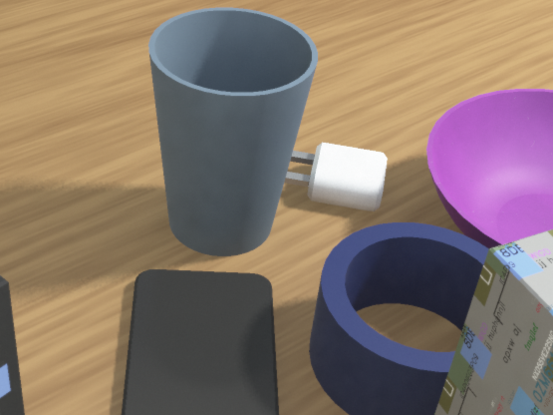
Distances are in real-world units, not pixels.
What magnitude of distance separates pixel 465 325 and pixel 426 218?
0.246 metres

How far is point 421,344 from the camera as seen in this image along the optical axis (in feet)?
1.602

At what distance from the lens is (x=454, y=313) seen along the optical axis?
19.59 inches

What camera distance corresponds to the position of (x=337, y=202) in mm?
559

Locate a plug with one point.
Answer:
[342,176]

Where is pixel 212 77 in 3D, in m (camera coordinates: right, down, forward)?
(-0.035, -0.072, 0.523)

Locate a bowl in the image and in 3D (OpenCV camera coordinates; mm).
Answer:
[540,162], at (166, -29, 600)

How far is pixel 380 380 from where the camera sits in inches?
16.70

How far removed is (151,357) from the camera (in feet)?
1.486

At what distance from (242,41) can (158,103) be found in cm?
6.9

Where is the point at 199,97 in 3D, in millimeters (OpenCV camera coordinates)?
(-36, -52, 445)

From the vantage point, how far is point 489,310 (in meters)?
0.309

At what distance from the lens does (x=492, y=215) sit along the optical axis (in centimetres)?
56.7

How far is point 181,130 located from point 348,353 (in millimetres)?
136

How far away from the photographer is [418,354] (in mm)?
418

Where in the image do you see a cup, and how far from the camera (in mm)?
(227, 131), 457 mm
